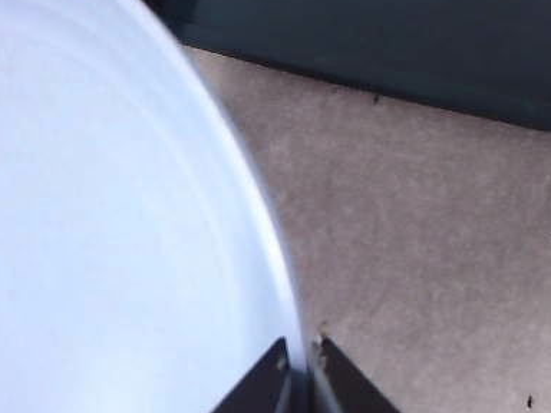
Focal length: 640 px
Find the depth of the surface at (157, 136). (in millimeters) 147 millimeters
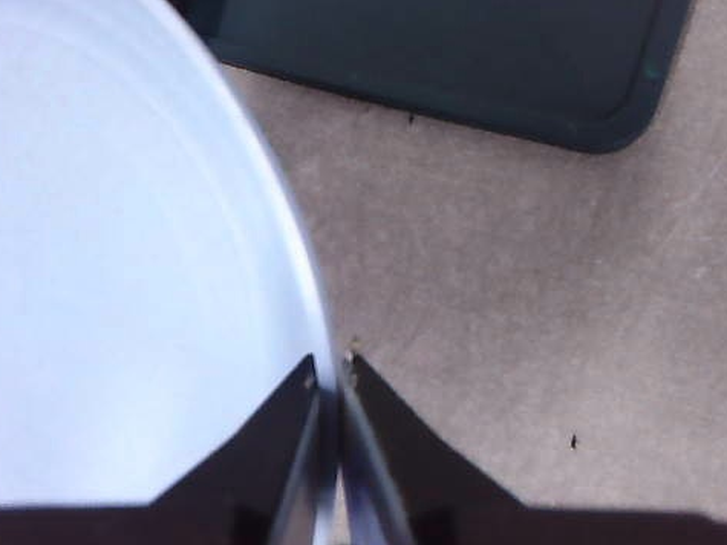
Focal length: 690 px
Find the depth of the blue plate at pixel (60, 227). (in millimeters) 160 millimeters
